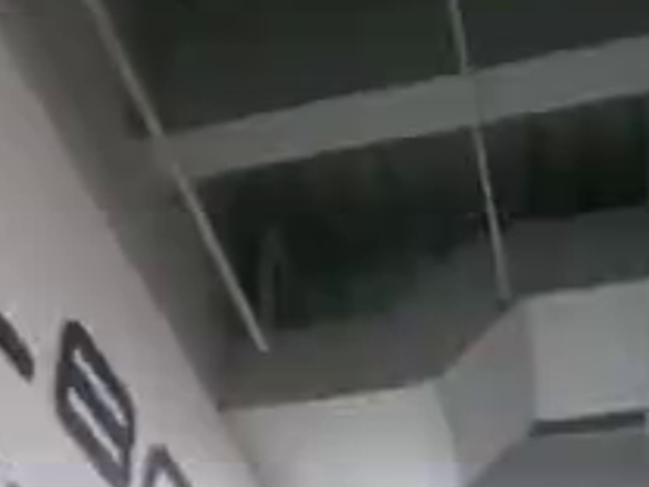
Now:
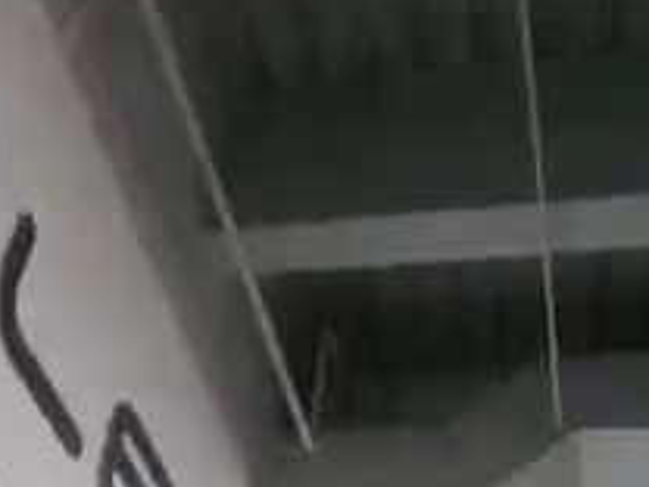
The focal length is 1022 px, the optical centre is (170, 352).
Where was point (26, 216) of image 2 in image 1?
out of view
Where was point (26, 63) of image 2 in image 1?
out of view
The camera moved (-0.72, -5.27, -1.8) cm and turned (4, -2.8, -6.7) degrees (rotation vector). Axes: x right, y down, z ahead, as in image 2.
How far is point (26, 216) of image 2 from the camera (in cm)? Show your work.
Match in image 1: out of view, so can't triangulate
Estimated depth ≈ 233.3 cm
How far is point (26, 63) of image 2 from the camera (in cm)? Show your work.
Match in image 1: out of view, so can't triangulate
Estimated depth ≈ 238.2 cm
